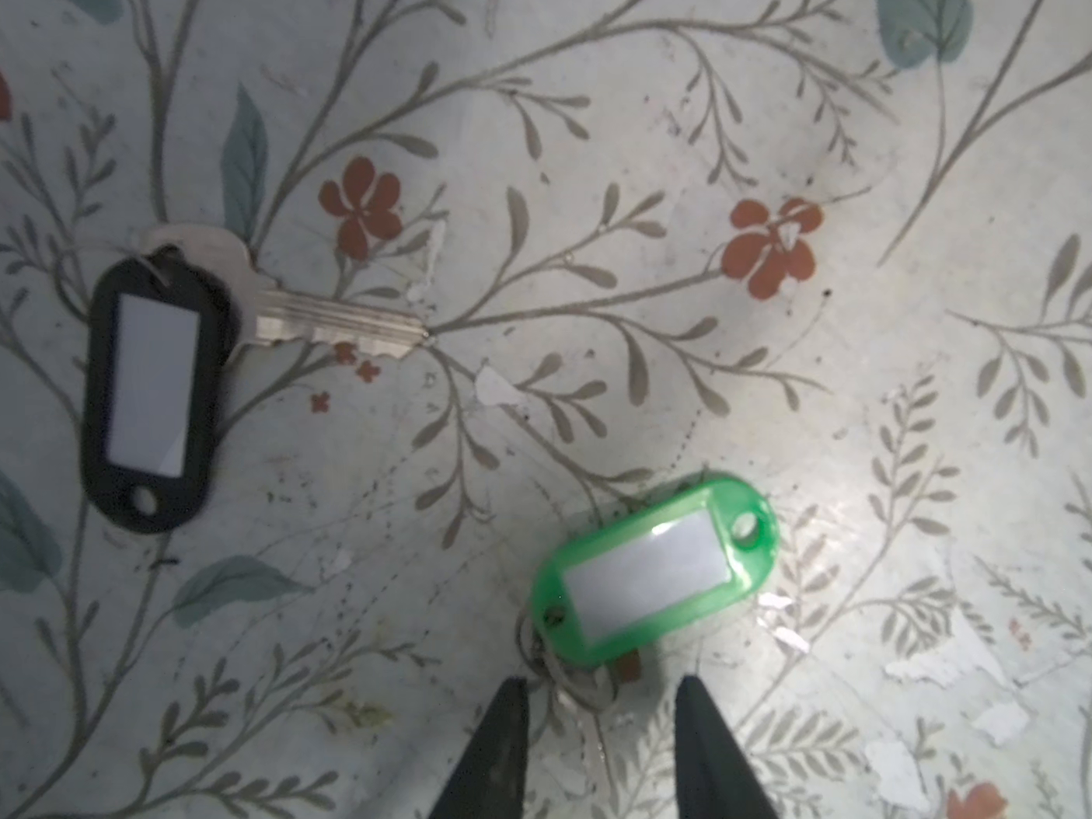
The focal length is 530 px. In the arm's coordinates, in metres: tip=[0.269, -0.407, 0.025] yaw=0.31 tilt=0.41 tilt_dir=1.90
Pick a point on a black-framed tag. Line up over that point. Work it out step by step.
Black-framed tag: pixel (164, 329)
Going straight down, the gripper lands at: (593, 677)
Gap right in the picture ≈ -0.077 m
Gap up in the picture ≈ 0.065 m
Picture right, in the arm's axes = (cos(yaw), sin(yaw)) = (cos(0.31), sin(0.31)) = (0.952, 0.305)
Picture up, in the arm's axes = (-sin(yaw), cos(yaw)) = (-0.305, 0.952)
Move = gap right × picture right + gap up × picture up = -0.077 × (0.952, 0.305) + 0.065 × (-0.305, 0.952) = (-0.093, 0.038) m
Target = tip + move = (0.269, -0.407) + (-0.093, 0.038) = (0.176, -0.369) m
Distance to move = √((-0.093)² + 0.038²) = 0.100 m
Lined up to begin with (within 0.02 m)? 0.100 ≥ 0.02, so no
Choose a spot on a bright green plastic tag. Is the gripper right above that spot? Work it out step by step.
Bright green plastic tag: pixel (682, 559)
Going straight down, the gripper lands at: (593, 677)
Gap right in the picture ≈ 0.017 m
Gap up in the picture ≈ 0.024 m
Picture right, in the arm's axes = (cos(yaw), sin(yaw)) = (cos(0.31), sin(0.31)) = (0.952, 0.305)
Picture up, in the arm's axes = (-sin(yaw), cos(yaw)) = (-0.305, 0.952)
Move = gap right × picture right + gap up × picture up = 0.017 × (0.952, 0.305) + 0.024 × (-0.305, 0.952) = (0.009, 0.028) m
Target = tip + move = (0.269, -0.407) + (0.009, 0.028) = (0.278, -0.379) m
Distance to move = √(0.009² + 0.028²) = 0.029 m
Lined up (within 0.02 m)? 0.029 ≥ 0.02, so no
